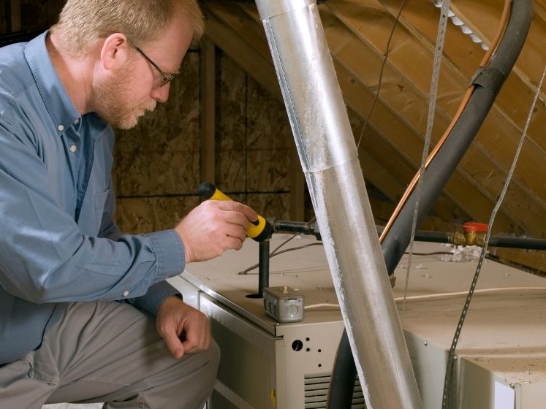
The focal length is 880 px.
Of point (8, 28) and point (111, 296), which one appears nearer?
point (111, 296)

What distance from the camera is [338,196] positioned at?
1.10m

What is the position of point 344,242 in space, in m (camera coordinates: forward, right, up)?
(1.11, 0.09, -0.05)

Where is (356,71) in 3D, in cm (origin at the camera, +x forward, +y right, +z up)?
(285, 27, 42)

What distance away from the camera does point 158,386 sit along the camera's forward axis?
1675mm

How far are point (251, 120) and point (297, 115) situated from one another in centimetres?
345

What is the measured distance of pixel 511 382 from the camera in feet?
3.87

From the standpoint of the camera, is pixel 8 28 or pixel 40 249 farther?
pixel 8 28

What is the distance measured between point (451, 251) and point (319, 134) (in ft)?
3.93

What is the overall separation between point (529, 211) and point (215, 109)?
1.90m

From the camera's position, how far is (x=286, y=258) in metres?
2.17

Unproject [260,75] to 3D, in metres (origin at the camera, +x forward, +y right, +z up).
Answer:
(4.24, -0.06, 0.62)

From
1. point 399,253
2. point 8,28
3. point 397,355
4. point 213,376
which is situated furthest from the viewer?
point 8,28

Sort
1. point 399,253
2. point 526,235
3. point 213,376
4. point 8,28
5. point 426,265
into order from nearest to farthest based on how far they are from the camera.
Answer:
point 399,253
point 213,376
point 426,265
point 526,235
point 8,28

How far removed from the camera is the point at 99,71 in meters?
1.47

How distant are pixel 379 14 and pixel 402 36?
9 centimetres

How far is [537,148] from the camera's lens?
8.29ft

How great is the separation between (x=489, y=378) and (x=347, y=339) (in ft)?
0.69

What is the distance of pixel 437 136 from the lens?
123 inches

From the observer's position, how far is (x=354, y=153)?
1.10 m

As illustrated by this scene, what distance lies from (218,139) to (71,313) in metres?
2.90

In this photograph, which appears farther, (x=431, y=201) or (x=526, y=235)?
(x=526, y=235)

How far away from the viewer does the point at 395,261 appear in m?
1.39
